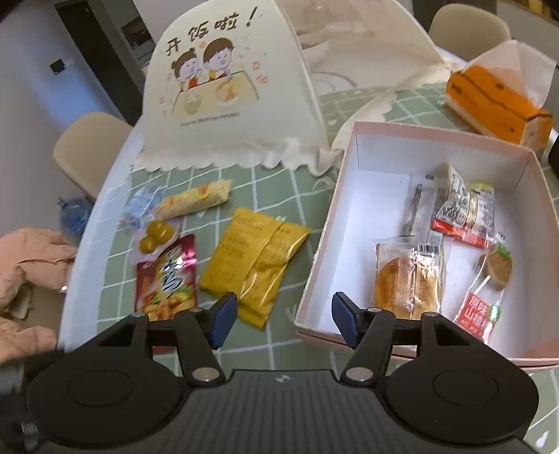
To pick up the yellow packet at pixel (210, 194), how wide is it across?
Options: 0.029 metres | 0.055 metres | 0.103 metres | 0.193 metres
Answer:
0.029 metres
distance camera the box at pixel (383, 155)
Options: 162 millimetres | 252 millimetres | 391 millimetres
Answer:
252 millimetres
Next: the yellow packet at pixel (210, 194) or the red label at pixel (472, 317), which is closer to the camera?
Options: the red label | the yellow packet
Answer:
the red label
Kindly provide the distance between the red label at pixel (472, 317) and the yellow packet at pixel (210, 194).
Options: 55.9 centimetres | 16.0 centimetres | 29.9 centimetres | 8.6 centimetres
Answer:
29.9 centimetres
